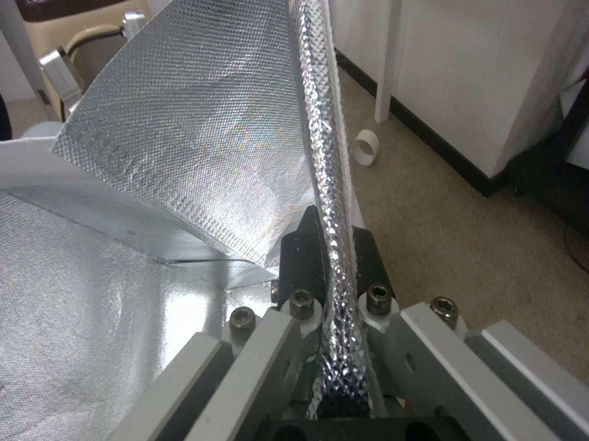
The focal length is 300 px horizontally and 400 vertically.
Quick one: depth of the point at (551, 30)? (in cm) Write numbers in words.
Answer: sixty-six centimetres
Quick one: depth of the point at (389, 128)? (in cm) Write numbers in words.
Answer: one hundred thirteen centimetres
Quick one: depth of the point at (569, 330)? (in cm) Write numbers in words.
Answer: seventy centimetres
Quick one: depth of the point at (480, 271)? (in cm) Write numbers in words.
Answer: seventy-nine centimetres
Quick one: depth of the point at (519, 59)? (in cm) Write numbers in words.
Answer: seventy-three centimetres
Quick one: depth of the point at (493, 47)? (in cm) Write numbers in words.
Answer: seventy-seven centimetres
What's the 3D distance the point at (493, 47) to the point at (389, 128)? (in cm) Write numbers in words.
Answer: forty centimetres
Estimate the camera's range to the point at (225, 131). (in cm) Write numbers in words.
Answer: sixteen centimetres
